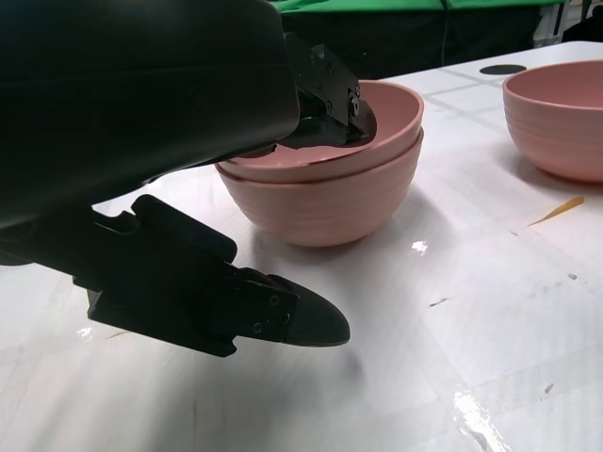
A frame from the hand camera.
(1) Tell which is farther away: pixel (328, 260) or pixel (155, 24).
Solution: pixel (328, 260)
(2) If I'm looking through this camera, how far away is pixel (187, 143)?
Solution: 68 mm
(3) How far is it from pixel (334, 395) over to pixel (155, 24)?
Solution: 135 mm
(4) Of pixel (297, 248) and pixel (334, 395), which is a longer way from the camera?
Solution: pixel (297, 248)
